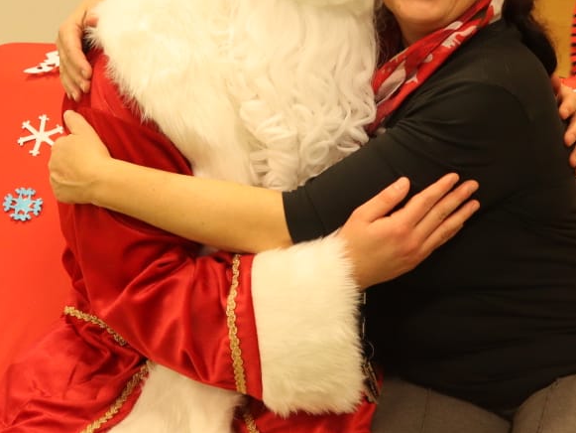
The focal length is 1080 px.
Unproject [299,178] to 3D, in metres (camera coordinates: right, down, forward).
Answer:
(0.02, -0.06, 1.63)

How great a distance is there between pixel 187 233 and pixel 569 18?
7.76 ft

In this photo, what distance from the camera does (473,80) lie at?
1.51 m

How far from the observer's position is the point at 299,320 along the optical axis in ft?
4.94

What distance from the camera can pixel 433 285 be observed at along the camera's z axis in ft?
5.32

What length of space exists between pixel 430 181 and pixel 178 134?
376 mm

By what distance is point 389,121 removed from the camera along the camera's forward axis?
164 centimetres

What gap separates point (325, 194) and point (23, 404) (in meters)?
0.57

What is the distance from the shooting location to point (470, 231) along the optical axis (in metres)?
1.59

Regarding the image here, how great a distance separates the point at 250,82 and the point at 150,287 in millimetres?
335

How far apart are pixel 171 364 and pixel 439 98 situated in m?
0.54

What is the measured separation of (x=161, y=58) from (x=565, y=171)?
0.63m

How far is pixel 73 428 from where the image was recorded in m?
1.63

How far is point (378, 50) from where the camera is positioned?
1745mm

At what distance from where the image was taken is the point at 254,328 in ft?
5.01

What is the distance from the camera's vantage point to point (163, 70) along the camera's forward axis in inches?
62.2

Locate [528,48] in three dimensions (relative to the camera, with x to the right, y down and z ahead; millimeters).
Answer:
(376, -263, 1675)

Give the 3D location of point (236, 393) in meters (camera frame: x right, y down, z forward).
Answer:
(-0.08, 0.26, 1.65)
